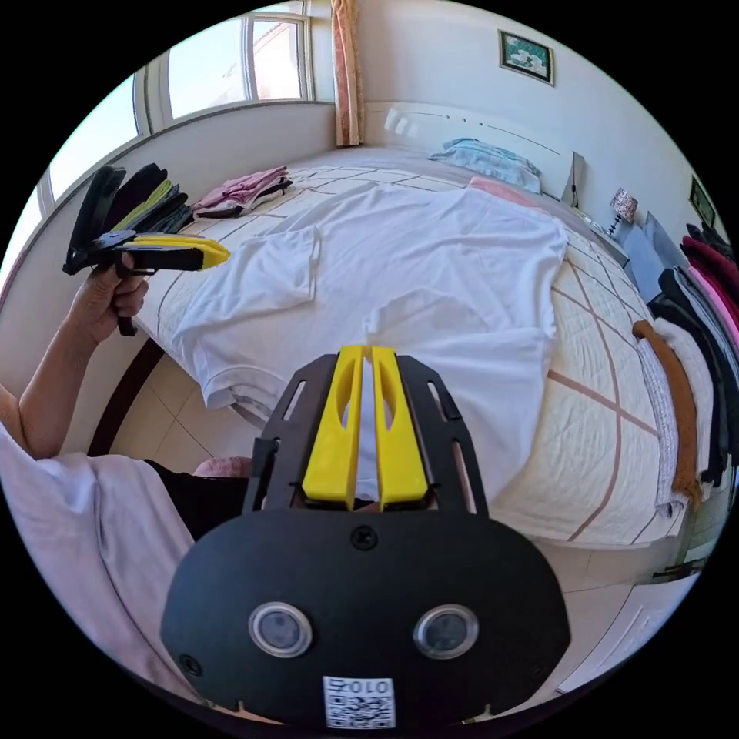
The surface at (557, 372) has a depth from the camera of 0.19m.
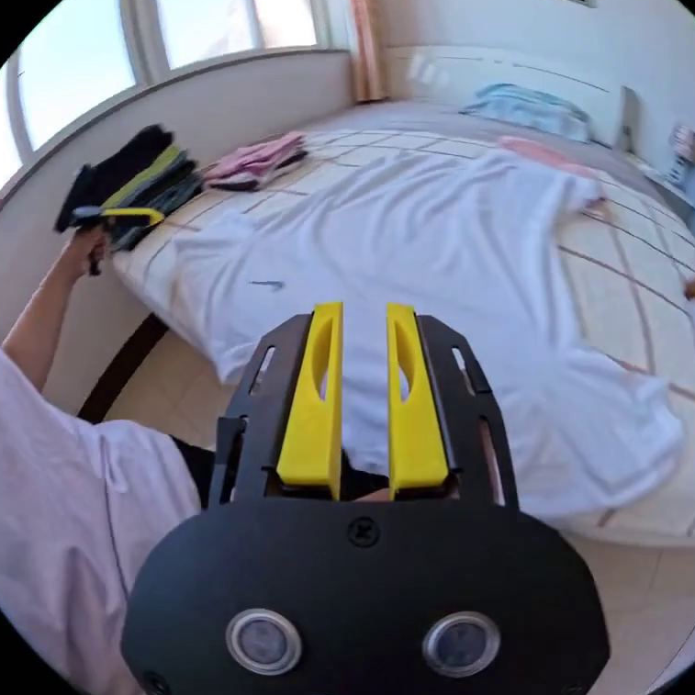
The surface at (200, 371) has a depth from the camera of 1.07m.
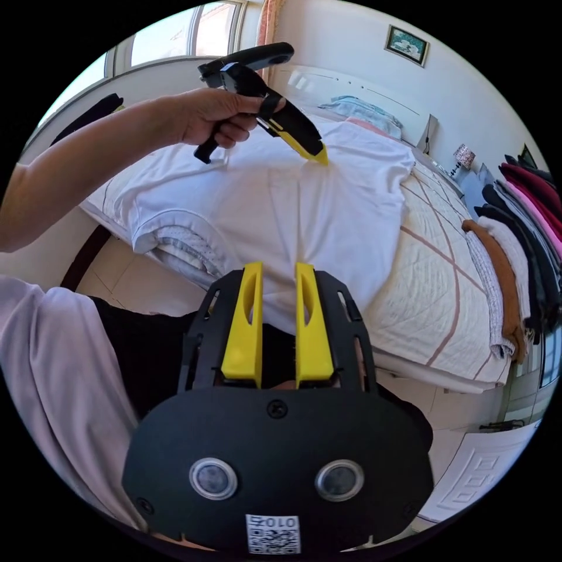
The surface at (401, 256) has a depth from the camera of 0.18m.
